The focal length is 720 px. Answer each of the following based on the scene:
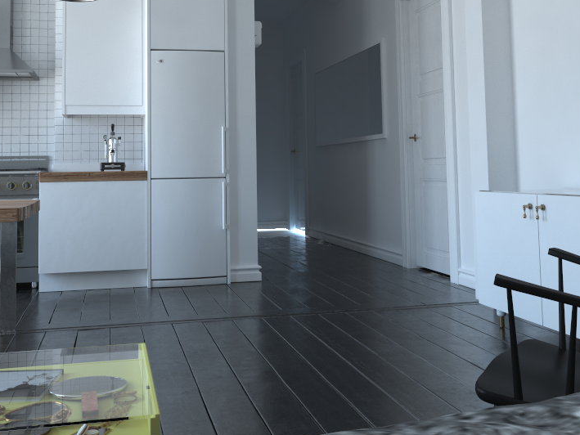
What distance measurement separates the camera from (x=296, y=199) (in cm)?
1033

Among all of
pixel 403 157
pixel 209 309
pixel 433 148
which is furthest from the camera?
pixel 403 157

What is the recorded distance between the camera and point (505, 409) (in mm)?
244

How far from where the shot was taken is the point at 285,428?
8.35ft

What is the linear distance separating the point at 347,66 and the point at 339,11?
727 millimetres

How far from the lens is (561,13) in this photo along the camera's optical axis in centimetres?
405

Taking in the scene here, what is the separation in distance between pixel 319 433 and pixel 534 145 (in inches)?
104

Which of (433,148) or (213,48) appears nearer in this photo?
(213,48)

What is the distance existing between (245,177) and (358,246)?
225 cm

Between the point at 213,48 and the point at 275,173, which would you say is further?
the point at 275,173

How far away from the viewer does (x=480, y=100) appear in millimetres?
4624

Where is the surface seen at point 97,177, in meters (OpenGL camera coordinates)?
(-1.44, 0.30, -5.37)

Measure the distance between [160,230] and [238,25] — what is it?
1.72 metres

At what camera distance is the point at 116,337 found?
393 centimetres

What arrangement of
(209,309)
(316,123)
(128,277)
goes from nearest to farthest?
(209,309) → (128,277) → (316,123)

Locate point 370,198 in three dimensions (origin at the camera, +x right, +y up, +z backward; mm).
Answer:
(807, 196, -7246)

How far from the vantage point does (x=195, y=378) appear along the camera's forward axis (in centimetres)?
315

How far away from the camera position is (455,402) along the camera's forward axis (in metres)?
2.81

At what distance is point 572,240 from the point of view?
323 cm

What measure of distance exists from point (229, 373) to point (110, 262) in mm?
2489

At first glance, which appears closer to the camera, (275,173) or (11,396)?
(11,396)

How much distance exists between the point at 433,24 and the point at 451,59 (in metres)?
0.57

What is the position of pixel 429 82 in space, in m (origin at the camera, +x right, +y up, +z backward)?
(1.16, 1.11, -5.91)
